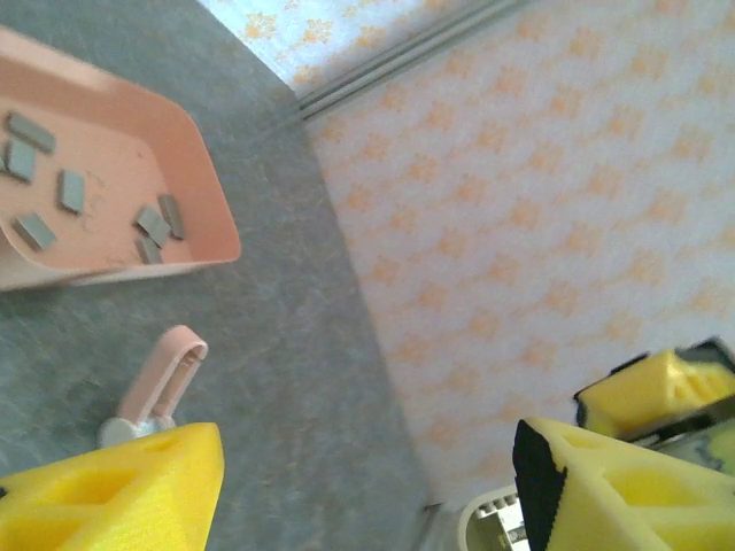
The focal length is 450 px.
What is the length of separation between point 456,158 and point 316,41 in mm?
294

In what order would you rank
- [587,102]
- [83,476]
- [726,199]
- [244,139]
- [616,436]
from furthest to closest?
1. [587,102]
2. [726,199]
3. [244,139]
4. [616,436]
5. [83,476]

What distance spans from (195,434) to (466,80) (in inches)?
31.24

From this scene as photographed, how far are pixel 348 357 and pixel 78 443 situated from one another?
38.2cm

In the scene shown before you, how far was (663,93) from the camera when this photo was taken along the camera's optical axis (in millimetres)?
657

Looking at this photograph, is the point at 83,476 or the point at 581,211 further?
the point at 581,211

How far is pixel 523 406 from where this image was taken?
2.260 feet

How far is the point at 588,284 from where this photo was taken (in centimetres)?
67.1

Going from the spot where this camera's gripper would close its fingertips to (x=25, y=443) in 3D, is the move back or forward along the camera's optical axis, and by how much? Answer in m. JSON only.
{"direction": "forward", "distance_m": 0.112}

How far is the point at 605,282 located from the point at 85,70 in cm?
67.1

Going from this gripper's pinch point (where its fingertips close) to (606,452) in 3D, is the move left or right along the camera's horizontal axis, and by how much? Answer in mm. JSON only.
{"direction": "right", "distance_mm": 39}

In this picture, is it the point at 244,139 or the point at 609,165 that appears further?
the point at 609,165

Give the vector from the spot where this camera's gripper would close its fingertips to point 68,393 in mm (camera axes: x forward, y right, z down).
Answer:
(139, -154, 26)

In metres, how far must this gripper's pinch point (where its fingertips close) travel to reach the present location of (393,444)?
0.558

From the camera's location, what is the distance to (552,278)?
689 millimetres

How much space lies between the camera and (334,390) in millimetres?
512

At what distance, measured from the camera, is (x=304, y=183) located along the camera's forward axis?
680mm

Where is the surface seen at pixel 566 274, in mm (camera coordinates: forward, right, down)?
(683, 311, -2)

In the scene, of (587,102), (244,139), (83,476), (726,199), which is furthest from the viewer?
(587,102)

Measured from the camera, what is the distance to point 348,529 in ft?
1.408

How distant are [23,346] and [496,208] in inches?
25.63

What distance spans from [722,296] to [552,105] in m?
0.368

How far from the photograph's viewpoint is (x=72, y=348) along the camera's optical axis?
9.61 inches

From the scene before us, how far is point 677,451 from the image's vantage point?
12.0cm

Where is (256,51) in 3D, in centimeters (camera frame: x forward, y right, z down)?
(69.4, -16.3, -34.9)

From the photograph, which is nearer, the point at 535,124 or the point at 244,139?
the point at 244,139

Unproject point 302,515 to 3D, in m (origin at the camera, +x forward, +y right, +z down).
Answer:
(0.373, -0.049, 0.199)
